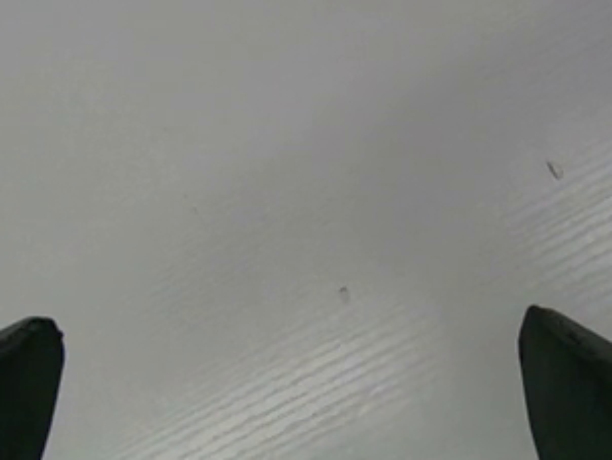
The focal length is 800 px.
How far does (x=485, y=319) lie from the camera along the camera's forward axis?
291 millimetres

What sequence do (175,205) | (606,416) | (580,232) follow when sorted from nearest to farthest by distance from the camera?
(606,416) → (580,232) → (175,205)

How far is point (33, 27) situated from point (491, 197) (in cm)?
23.5

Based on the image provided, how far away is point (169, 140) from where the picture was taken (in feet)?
1.148

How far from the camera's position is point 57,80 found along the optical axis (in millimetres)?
376

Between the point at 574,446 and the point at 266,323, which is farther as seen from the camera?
the point at 266,323

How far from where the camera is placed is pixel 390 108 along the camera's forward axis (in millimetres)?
315

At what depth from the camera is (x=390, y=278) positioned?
0.306 meters

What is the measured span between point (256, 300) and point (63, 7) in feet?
0.571

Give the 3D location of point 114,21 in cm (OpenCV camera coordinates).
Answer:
(-8.8, -9.6, 36.9)

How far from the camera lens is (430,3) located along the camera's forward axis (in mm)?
315

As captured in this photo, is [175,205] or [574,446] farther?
[175,205]

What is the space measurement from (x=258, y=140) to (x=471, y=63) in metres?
0.092

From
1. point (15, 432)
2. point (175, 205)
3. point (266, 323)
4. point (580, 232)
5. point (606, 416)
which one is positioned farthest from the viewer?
point (175, 205)

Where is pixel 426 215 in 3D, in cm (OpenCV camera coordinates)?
(4.6, -0.5, 30.5)

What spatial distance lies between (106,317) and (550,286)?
0.611 ft

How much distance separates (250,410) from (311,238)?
0.073 metres

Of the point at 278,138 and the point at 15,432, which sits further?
the point at 278,138

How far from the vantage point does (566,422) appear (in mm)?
122

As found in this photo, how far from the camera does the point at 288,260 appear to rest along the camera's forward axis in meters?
0.322

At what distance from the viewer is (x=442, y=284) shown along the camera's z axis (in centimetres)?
29.9

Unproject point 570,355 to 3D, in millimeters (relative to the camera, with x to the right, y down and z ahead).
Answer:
(40, 19, 119)

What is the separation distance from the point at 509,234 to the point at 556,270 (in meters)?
0.021
